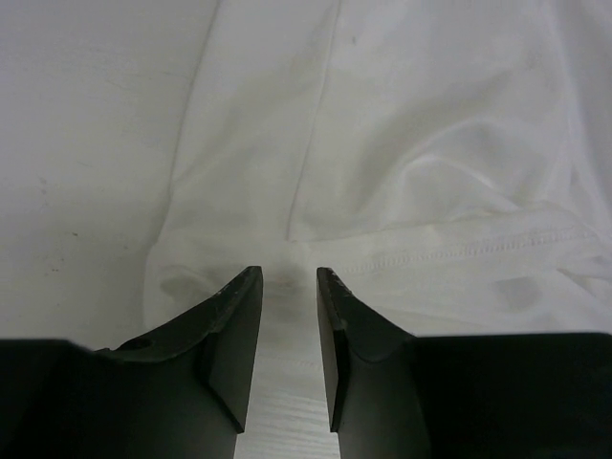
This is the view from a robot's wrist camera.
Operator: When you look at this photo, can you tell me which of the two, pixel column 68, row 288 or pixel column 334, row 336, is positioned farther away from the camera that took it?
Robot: pixel column 68, row 288
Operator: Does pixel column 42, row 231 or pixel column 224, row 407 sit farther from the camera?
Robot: pixel column 42, row 231
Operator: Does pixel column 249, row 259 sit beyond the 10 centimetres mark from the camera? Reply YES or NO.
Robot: YES
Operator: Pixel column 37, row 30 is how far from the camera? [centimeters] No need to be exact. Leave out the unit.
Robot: 17
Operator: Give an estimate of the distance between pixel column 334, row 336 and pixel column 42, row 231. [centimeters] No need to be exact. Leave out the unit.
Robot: 15
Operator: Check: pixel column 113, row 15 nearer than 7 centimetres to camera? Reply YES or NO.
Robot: NO
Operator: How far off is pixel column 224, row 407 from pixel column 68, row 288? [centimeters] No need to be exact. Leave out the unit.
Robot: 12
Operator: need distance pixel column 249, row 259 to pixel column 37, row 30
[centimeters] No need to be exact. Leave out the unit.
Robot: 14
